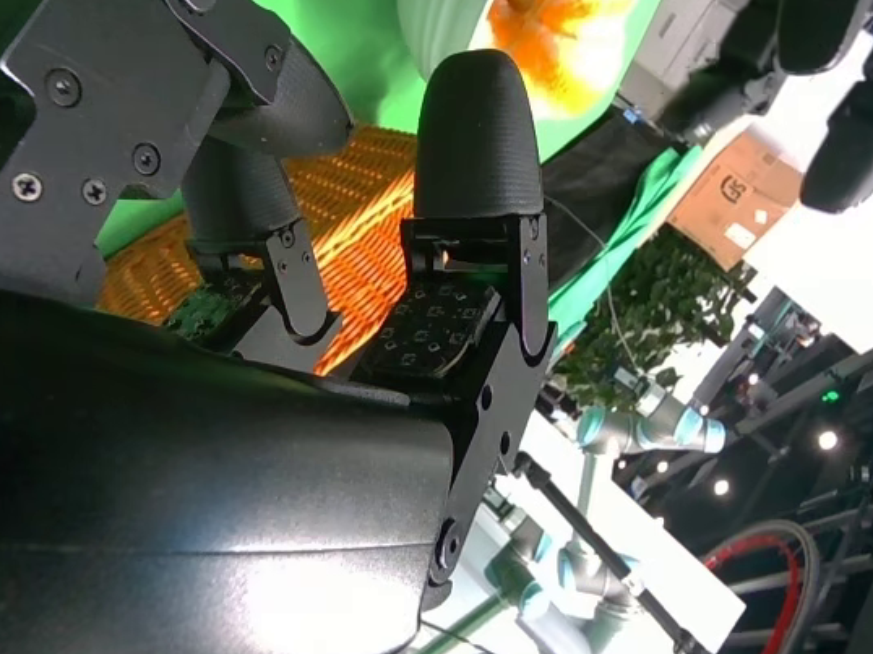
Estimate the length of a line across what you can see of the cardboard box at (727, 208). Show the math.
Actual size ≈ 41.3 cm
Endpoints: (697, 242), (778, 154)
Size in pixels = sqrt((778 - 697)^2 + (242 - 154)^2) = 120 px
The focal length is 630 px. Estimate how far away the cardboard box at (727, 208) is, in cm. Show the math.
Depth = focal length * actual size / size in pixels = 630 * 41.3 / 120 = 216.8 cm
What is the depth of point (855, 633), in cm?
314.3
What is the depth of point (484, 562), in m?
1.556
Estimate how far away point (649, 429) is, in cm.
141.9
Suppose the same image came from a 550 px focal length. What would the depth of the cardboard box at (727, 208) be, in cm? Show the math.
Depth = focal length * actual size / size in pixels = 550 * 41.3 / 120 = 189.3 cm
